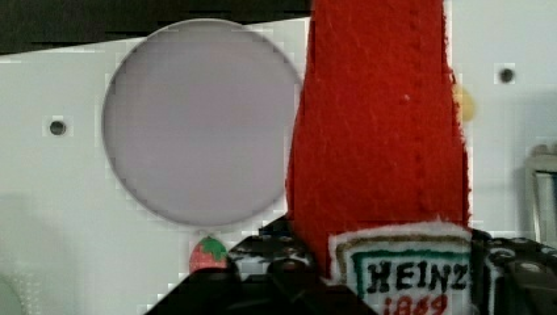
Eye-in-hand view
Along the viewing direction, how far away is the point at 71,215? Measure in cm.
around 51.4 cm
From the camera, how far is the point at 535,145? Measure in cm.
around 50.4 cm
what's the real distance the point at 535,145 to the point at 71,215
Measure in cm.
around 58.7 cm
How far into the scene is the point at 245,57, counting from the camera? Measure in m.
around 0.489 m
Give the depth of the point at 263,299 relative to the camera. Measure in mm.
around 104 mm
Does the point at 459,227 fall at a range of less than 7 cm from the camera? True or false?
false
